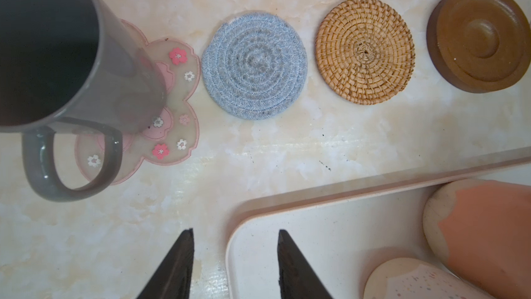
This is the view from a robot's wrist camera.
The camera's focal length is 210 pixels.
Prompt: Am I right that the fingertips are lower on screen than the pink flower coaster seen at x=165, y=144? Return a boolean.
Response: true

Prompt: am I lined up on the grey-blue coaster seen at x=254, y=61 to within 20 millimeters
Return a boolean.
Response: false

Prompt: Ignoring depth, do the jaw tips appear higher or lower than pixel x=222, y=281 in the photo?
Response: higher

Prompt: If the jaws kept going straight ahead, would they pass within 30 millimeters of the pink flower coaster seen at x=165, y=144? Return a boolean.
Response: false

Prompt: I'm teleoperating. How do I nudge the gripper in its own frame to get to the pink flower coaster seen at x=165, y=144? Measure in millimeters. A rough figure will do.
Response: left 70 millimeters, down 25 millimeters and forward 113 millimeters

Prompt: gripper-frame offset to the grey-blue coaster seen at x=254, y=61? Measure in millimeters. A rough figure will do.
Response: right 19 millimeters, up 43 millimeters and forward 153 millimeters

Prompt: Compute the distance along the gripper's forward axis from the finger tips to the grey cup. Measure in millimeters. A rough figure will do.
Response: roughly 87 millimeters

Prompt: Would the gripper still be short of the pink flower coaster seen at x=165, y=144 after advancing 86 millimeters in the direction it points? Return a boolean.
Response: true

